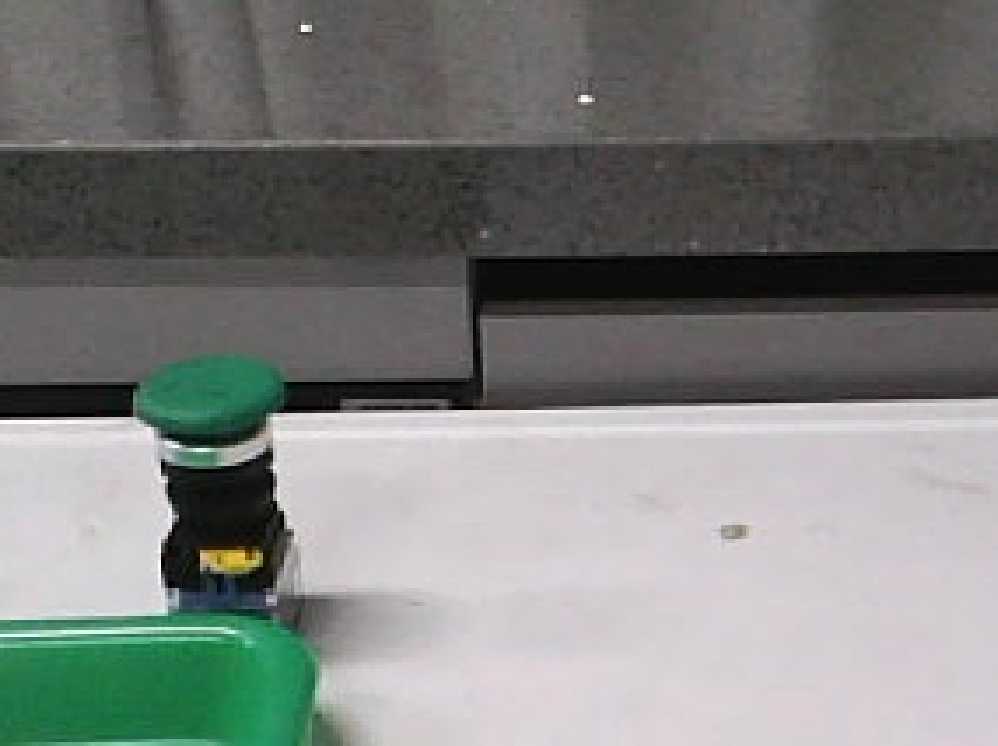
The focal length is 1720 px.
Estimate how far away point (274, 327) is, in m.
0.594
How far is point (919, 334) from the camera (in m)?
0.601
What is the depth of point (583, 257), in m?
0.570
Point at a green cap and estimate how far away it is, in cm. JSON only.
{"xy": [204, 401], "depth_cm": 43.0}
